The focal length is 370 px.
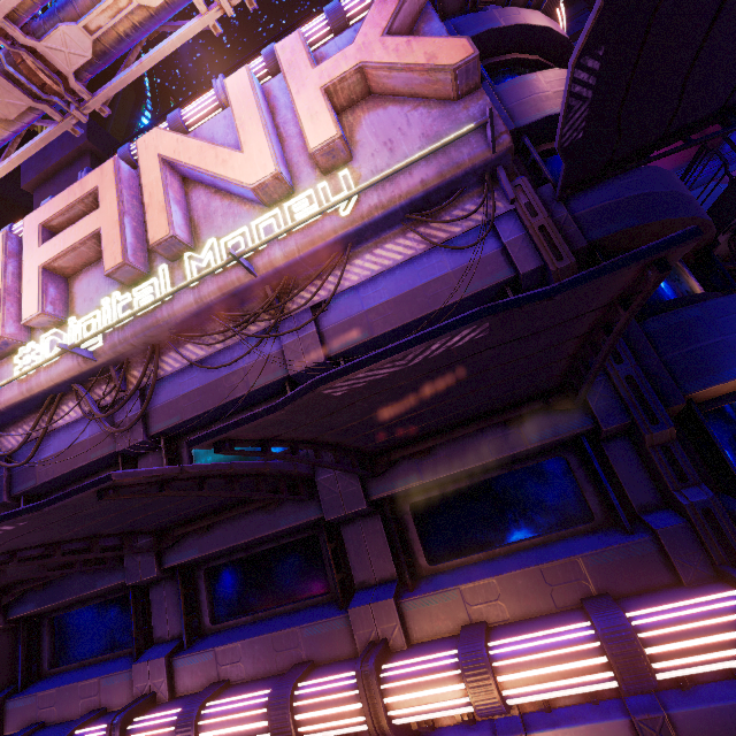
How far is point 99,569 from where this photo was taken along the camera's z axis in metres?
8.55

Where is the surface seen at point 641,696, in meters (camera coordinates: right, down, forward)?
(3.76, 4.52, 5.07)

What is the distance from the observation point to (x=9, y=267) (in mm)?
9844

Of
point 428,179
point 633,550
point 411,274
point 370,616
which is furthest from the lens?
point 411,274

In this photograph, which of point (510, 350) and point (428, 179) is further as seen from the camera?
point (428, 179)

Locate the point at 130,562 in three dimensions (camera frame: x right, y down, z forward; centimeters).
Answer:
(-525, 431, 814)

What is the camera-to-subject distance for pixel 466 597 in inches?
236

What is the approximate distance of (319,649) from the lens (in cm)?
655

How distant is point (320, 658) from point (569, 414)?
606 centimetres

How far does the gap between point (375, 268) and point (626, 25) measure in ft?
15.7

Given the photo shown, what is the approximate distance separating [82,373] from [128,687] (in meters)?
6.94

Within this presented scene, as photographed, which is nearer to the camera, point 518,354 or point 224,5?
point 518,354

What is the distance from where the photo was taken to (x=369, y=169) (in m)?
7.27

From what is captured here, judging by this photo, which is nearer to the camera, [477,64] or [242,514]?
[477,64]

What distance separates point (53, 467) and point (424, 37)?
43.3 feet

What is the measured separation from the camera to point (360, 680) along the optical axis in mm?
5387

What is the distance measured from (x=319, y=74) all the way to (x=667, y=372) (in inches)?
330

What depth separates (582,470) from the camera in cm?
631

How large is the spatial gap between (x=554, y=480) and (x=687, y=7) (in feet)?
21.4

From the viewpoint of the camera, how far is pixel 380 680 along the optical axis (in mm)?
5398

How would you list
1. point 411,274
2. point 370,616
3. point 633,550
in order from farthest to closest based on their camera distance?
point 411,274 → point 370,616 → point 633,550

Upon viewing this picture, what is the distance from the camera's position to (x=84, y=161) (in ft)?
52.7

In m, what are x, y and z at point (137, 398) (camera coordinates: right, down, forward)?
(-5.51, 0.73, 8.80)
